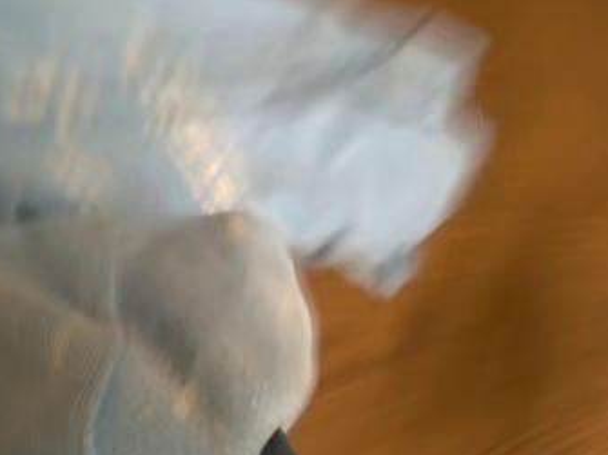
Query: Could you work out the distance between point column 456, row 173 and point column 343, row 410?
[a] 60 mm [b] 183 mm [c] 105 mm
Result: [b] 183 mm
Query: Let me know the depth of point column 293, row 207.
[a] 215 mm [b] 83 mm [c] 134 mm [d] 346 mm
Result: [d] 346 mm
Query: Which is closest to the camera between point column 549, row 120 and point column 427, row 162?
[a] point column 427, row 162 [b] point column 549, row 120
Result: [a] point column 427, row 162
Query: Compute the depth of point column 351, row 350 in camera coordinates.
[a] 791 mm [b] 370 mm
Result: [b] 370 mm
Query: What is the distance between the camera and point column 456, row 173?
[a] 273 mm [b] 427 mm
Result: [b] 427 mm
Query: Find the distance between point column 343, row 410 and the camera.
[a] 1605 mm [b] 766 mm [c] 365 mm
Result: [c] 365 mm
